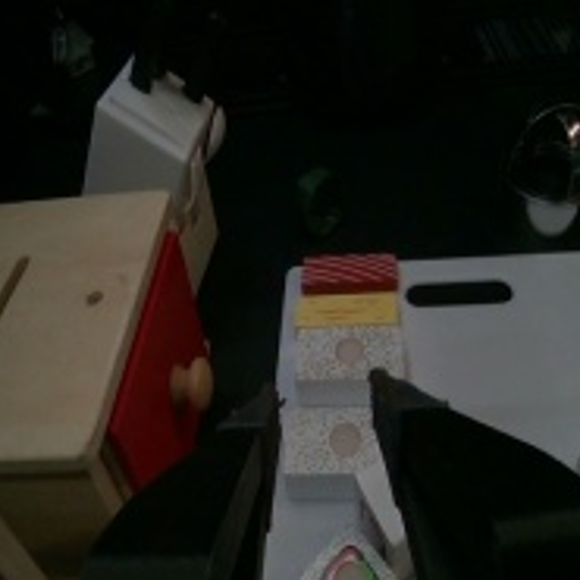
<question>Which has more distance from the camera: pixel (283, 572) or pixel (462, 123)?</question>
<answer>pixel (462, 123)</answer>
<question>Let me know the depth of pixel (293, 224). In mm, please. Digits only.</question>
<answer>435</answer>
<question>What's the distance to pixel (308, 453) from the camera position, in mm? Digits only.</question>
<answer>270</answer>
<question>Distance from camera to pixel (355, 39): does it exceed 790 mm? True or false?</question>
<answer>false</answer>
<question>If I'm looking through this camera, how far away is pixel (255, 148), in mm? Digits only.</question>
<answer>520</answer>
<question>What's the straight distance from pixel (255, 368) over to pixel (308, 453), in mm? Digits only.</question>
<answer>84</answer>
